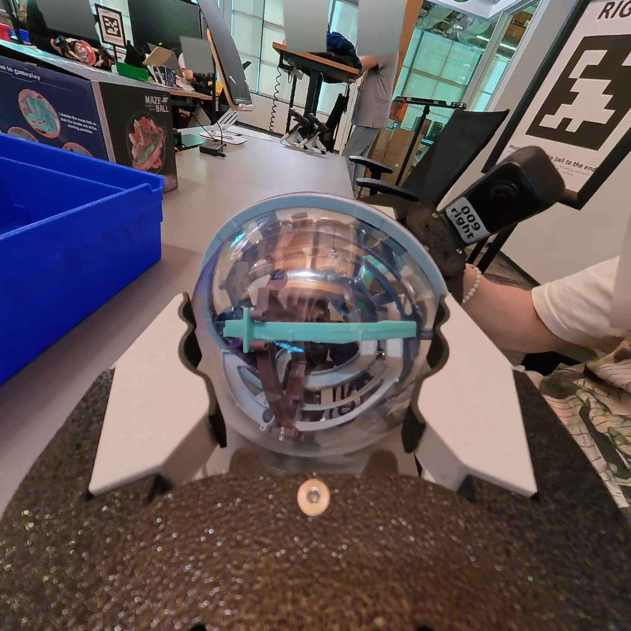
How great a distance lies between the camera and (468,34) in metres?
4.479

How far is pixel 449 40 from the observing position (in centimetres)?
477.9

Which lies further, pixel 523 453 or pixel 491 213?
pixel 491 213

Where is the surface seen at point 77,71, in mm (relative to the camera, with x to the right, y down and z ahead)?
(-316, -324, 352)

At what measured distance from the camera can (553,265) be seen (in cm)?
267.2

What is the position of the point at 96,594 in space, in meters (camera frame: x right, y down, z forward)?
(-0.032, 0.041, 0.039)

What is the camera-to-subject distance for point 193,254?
1.261 feet

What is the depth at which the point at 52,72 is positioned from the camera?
0.339m

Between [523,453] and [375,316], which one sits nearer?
[523,453]

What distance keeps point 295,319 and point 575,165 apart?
69.2 cm

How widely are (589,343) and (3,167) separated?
2.449 ft

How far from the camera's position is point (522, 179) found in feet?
0.582

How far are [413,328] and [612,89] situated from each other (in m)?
0.692

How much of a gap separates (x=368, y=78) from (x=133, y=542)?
11.684ft

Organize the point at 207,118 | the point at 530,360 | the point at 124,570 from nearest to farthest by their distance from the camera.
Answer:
the point at 124,570 → the point at 530,360 → the point at 207,118

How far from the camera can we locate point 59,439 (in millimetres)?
63

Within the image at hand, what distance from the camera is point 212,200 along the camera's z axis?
56.2 centimetres

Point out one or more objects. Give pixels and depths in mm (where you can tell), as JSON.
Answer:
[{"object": "grey-blue equator ring", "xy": [307, 204]}, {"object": "printed product box", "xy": [136, 126], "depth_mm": 423}, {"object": "maze ball", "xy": [314, 327], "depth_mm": 117}, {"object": "blue bin", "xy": [78, 245], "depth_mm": 215}, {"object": "pale counter", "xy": [239, 171], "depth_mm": 810}]
